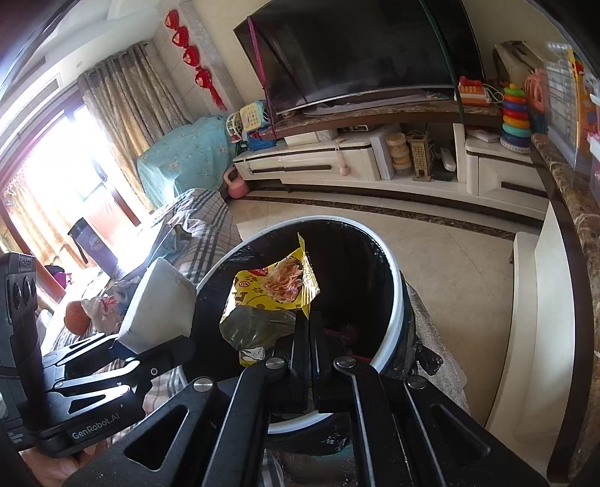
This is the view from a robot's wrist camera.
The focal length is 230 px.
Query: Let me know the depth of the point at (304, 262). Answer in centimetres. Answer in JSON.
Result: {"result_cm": 12.9}
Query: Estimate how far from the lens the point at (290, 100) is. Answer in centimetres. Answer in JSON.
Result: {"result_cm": 117.6}
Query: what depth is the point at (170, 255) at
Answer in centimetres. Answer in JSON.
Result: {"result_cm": 34.8}
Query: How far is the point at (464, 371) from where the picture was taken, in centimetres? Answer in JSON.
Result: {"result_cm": 43.7}
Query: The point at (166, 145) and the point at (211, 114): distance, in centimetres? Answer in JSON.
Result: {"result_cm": 51.8}
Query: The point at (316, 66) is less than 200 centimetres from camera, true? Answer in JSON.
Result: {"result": true}
